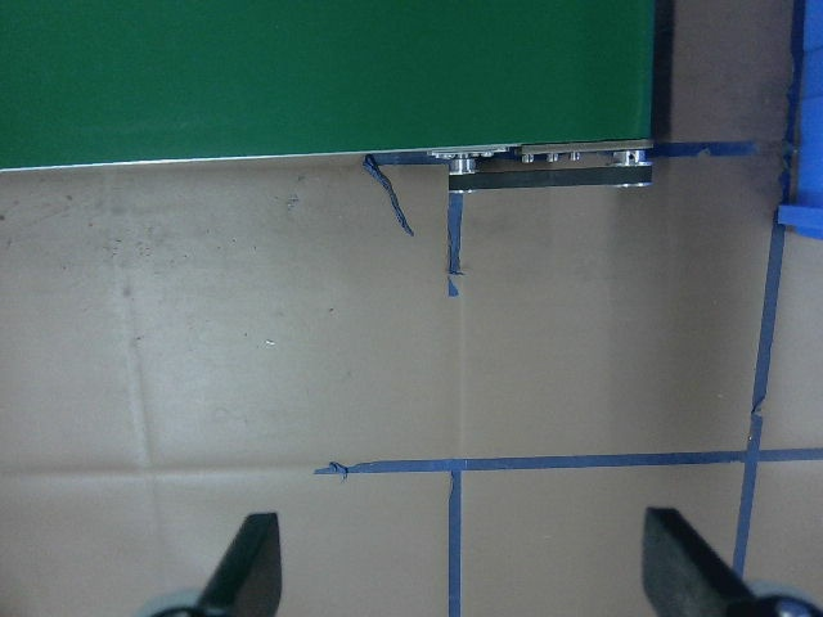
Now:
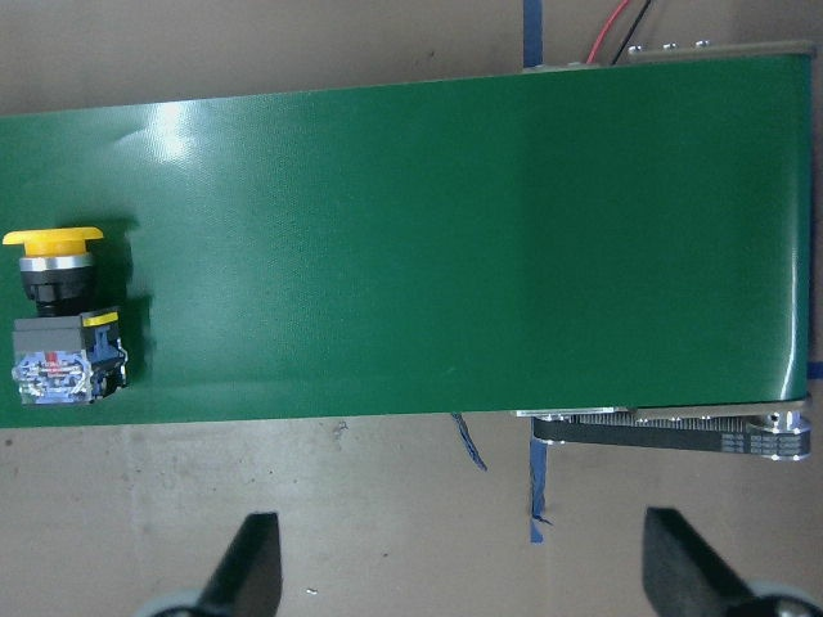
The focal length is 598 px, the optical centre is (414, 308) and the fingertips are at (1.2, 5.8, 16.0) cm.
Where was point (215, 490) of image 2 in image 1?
[186, 256]
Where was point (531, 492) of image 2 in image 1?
[449, 254]
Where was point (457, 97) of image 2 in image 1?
out of view
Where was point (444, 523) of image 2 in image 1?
[378, 281]
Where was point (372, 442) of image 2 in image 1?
[318, 212]
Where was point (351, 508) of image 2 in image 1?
[302, 270]
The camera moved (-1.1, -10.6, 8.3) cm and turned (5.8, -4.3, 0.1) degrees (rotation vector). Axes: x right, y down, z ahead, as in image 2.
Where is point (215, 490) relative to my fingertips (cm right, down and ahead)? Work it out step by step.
In image 1: (186, 256)
Lens distortion: small
With the camera's turn undone = (186, 256) rotated by (-5.8, 4.3, -0.1) degrees = (237, 318)
Disparity in y = 318 − 490 = -172 px
Pixels from centre = 318 − 308 = 10 px
Depth = (focal length × move down − pixels from centre × move ahead) ÷ disparity = (598 × (-10.6) − 10 × 8.3) ÷ (-172) = (-6338.8 − 83) ÷ (-172) = -6421.8 ÷ (-172) = 37.3 cm
Right of the camera = (x − centre x) × depth ÷ focal length = (215 − 414) × 37.3 ÷ 598 = -12.4 cm
Down from the camera = (y − centre y) × depth ÷ focal length = (490 − 308) × 37.3 ÷ 598 = 11.4 cm
From the fingertips = (right, down, depth) − fingertips = (-12.4, 11.4, 37.3) − (1.2, 5.8, 16.0) = (-13.6, 5.6, 21.3) cm
Would closing now pinch that exact spot? no
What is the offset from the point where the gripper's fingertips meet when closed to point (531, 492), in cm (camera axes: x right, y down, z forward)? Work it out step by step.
In image 1: (449, 254)
Lens distortion: small
With the camera's turn undone = (449, 254) rotated by (-5.8, 4.3, -0.1) degrees = (494, 314)
Disparity in y = 314 − 492 = -178 px
Pixels from centre = 314 − 308 = 6 px
Depth = (focal length × move down − pixels from centre × move ahead) ÷ disparity = (598 × (-10.6) − 6 × 8.3) ÷ (-178) = (-6338.8 − 49.8) ÷ (-178) = -6388.6 ÷ (-178) = 35.9 cm
Right of the camera = (x − centre x) × depth ÷ focal length = (531 − 414) × 35.9 ÷ 598 = 7.0 cm
Down from the camera = (y − centre y) × depth ÷ focal length = (492 − 308) × 35.9 ÷ 598 = 11.0 cm
From the fingertips = (right, down, depth) − fingertips = (7.0, 11.0, 35.9) − (1.2, 5.8, 16.0) = (5.8, 5.2, 19.9) cm
Would closing now pinch that exact spot? no
